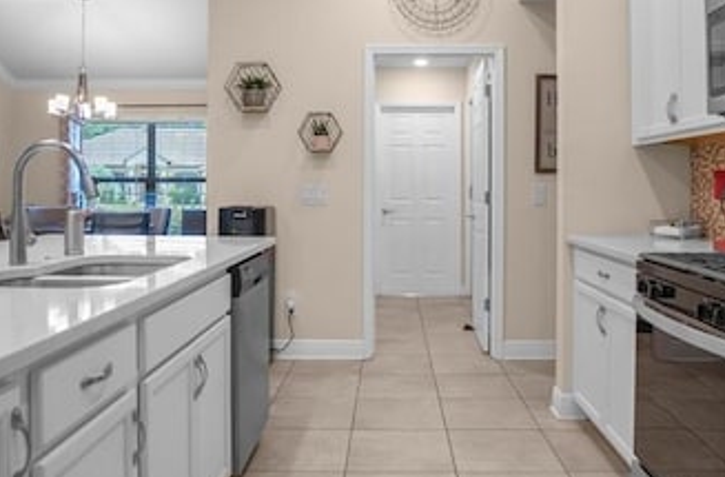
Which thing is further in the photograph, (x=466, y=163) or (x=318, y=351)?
(x=466, y=163)

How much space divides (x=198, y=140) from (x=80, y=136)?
65.1 inches

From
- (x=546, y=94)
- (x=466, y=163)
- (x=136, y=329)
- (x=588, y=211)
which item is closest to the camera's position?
(x=136, y=329)

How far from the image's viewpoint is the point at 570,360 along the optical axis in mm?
3095

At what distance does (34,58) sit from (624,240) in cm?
789

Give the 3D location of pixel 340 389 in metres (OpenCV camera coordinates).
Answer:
(-0.11, 0.81, 3.58)

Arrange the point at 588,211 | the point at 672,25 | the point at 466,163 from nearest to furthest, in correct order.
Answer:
the point at 672,25 < the point at 588,211 < the point at 466,163

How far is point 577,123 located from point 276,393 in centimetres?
211

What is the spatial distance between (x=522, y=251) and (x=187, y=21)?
16.3 feet

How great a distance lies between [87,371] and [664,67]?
8.08 ft

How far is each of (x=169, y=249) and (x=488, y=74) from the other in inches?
103

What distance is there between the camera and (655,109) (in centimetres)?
270

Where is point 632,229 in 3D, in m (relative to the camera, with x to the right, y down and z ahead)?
(1.30, -0.05, 2.99)

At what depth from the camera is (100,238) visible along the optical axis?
283 cm

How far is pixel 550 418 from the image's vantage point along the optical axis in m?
3.13

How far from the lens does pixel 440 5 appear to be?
399 cm

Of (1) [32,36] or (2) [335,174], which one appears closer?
(2) [335,174]

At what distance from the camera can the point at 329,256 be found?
13.6 ft

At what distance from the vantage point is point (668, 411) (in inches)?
73.9

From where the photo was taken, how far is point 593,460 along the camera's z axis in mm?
2661

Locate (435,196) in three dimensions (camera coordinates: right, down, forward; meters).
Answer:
(0.77, -0.46, 6.57)

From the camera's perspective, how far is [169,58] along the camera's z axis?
815 centimetres

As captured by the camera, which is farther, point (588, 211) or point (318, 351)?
point (318, 351)
